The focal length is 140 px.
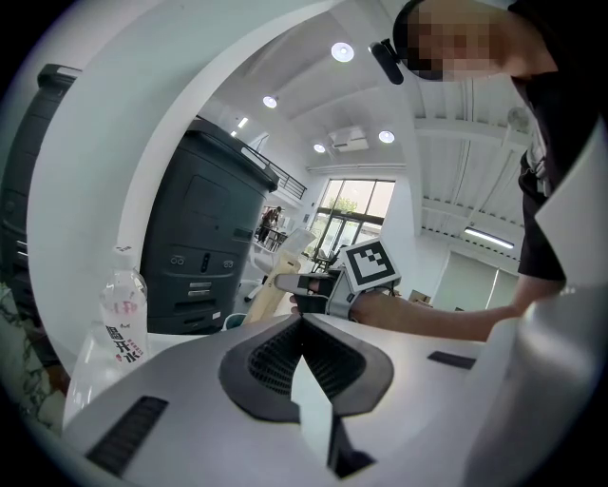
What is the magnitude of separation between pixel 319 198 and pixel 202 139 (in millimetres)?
6274

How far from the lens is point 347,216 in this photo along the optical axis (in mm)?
5548

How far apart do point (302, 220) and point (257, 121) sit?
4.643 m

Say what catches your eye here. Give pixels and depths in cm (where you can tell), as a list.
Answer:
- bottle (118,327)
- wrapped toothbrush (270,291): 25.1 cm

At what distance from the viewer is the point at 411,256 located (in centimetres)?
366.9

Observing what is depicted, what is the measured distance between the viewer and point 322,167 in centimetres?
595.8

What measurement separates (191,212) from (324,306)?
50.1cm

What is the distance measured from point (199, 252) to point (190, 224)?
11.3 cm

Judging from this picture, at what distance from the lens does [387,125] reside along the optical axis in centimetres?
318.5

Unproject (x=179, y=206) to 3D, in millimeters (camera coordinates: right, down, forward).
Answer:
(-398, -119, 373)

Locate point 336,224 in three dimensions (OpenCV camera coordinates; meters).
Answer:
(1.431, -0.807, 5.786)

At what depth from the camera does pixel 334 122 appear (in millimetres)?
3989

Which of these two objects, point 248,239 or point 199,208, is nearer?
point 199,208

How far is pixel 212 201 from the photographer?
459 millimetres

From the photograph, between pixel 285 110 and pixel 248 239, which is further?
pixel 285 110

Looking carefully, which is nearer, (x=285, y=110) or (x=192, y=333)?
(x=192, y=333)

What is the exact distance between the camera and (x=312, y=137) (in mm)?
5167

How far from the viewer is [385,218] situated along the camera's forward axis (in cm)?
436.4
